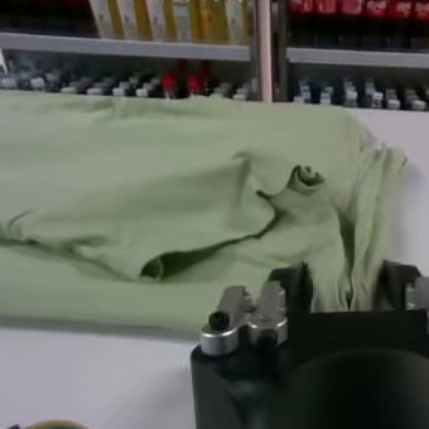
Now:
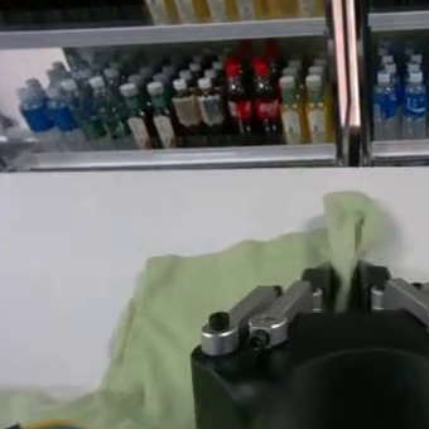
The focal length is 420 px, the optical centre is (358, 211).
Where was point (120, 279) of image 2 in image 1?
[79, 127]
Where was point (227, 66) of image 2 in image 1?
[164, 81]
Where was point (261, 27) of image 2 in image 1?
[196, 49]
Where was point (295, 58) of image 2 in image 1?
[226, 81]
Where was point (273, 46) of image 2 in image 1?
[207, 70]
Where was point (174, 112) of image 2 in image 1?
hidden
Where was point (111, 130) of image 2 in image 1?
hidden
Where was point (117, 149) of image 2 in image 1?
hidden
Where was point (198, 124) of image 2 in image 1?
hidden
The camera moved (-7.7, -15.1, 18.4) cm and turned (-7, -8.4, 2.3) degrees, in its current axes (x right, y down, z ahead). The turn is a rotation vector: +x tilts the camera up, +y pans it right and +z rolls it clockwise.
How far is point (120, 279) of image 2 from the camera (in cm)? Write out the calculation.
Same point in image 1: (79, 127)
Lens distortion: small
Corrected for the turn = (79, 127) rotated by (7, 8.4, -2.3) degrees = (150, 91)
Disparity in y = 91 - 279 = -188 px
Pixels from centre = 91 - 211 = -120 px
Depth = (focal length * move down - pixels from centre * move ahead) / disparity = (420 * (-15.1) - (-120) * 18.4) / (-188) = (-6342 - (-2208)) / (-188) = -4134 / (-188) = 22.0 cm
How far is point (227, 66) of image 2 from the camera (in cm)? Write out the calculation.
Same point in image 1: (164, 81)
Lens distortion: small
Corrected for the turn = (164, 81) rotated by (7, 8.4, -2.3) degrees = (222, 38)
Disparity in y = 38 - 66 = -28 px
Pixels from centre = 38 - 211 = -173 px
Depth = (focal length * move down - pixels from centre * move ahead) / disparity = (420 * (-15.1) - (-173) * 18.4) / (-28) = (-6342 - (-3183.2)) / (-28) = -3158.8 / (-28) = 112.8 cm
